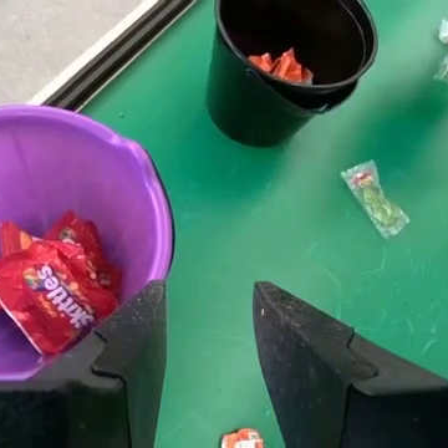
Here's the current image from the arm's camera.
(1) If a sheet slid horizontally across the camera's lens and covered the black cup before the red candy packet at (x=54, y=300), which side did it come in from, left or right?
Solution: Right.
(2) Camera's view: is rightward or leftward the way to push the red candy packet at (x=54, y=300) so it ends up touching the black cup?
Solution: Rightward.
